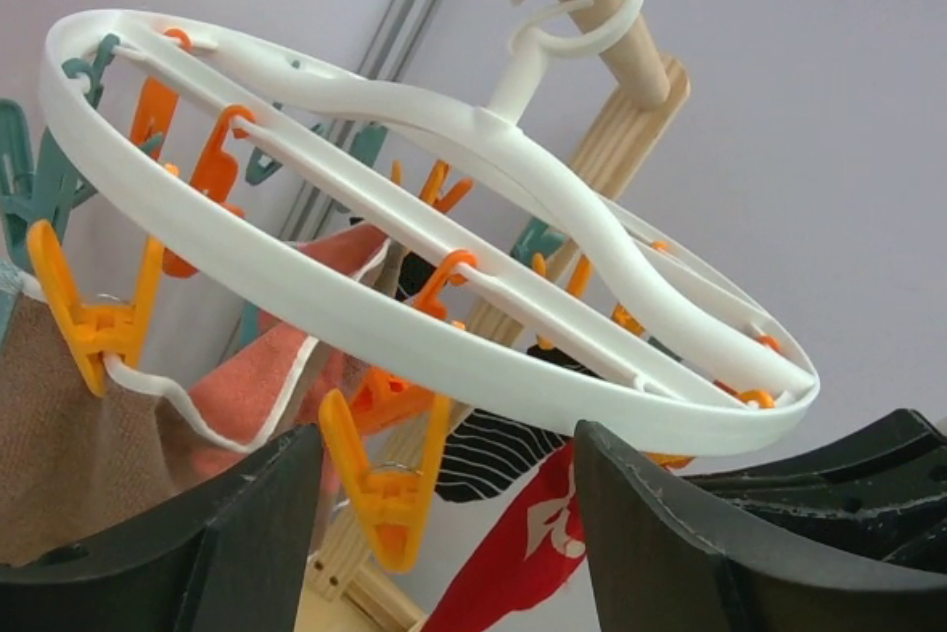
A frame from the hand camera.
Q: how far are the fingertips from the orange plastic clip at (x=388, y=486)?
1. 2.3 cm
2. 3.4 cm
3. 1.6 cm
2
